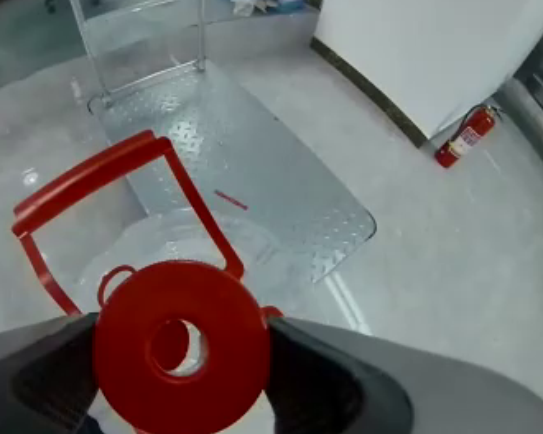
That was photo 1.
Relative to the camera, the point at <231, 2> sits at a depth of 1.25 metres.
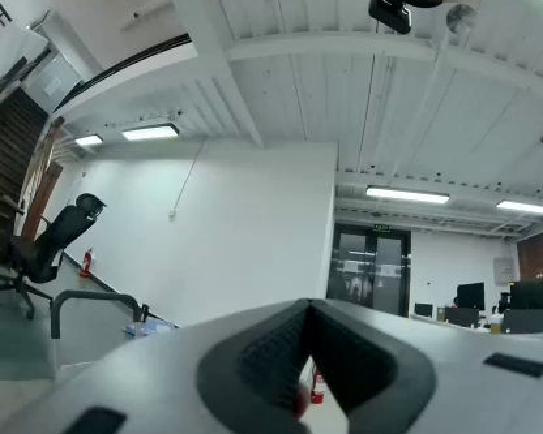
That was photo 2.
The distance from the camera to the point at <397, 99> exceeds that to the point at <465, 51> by 0.71 metres.
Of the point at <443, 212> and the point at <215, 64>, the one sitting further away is the point at <443, 212>.
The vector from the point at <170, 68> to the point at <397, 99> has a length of 2.17 metres.
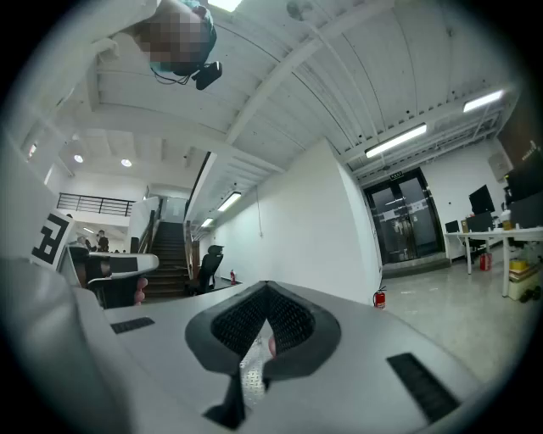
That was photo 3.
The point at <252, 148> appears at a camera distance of 1.99 metres.
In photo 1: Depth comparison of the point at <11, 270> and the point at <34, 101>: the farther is the point at <34, 101>.
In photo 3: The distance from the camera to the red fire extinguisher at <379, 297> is 1.15 metres.
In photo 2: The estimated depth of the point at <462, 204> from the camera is 2.57 metres.
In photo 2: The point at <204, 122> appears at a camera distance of 2.57 metres.
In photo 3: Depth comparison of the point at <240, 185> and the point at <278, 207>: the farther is the point at <240, 185>.
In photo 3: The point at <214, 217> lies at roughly 4.72 metres from the camera.
